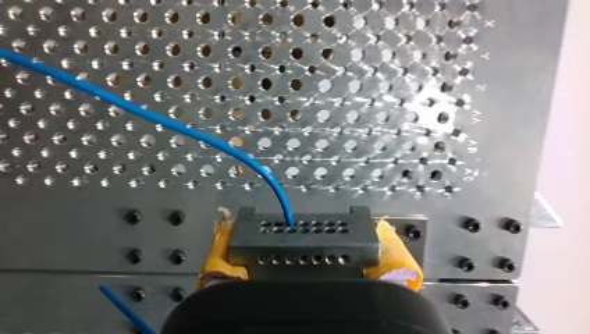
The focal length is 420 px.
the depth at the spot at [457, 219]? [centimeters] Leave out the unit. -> 30.2
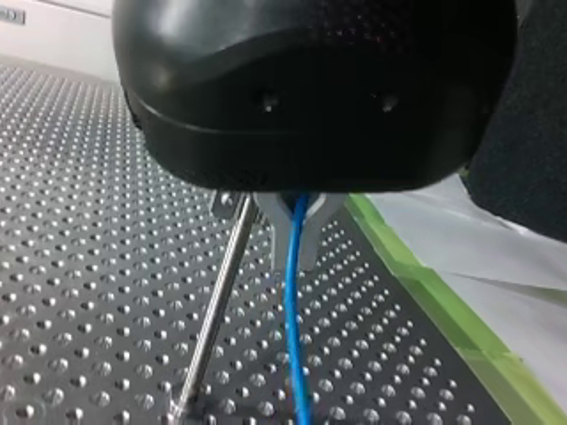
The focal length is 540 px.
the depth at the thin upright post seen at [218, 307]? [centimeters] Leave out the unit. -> 22.9
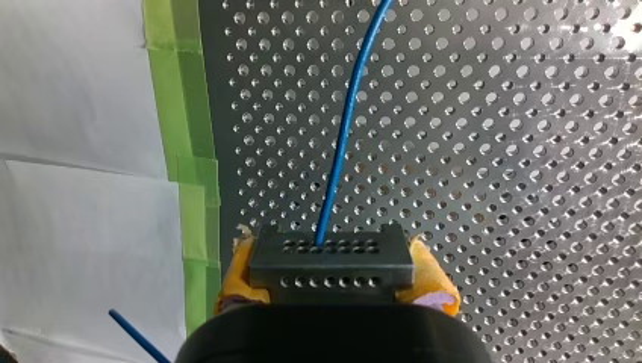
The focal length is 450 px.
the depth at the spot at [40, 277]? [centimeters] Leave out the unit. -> 53.9
